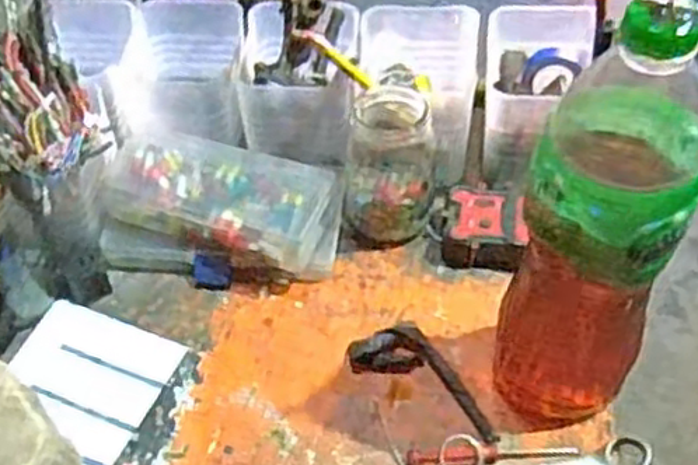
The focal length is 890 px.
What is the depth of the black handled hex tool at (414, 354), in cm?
56.2
